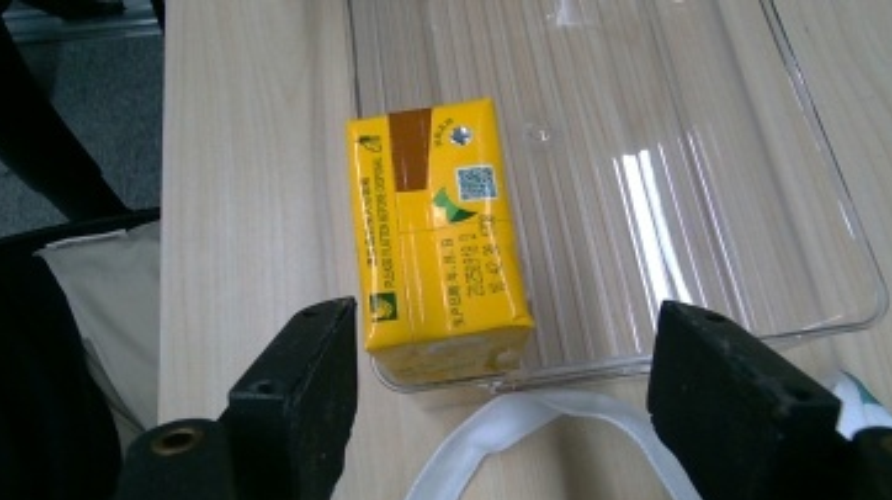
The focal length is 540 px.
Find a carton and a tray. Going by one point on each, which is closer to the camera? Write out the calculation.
Carton: pixel (444, 232), depth ≈ 13.0 cm
Tray: pixel (693, 185), depth ≈ 25.8 cm
Comparison: 13.0 < 25.8
Closer: carton
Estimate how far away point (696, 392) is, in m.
0.086
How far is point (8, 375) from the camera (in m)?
0.298
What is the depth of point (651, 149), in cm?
26.5
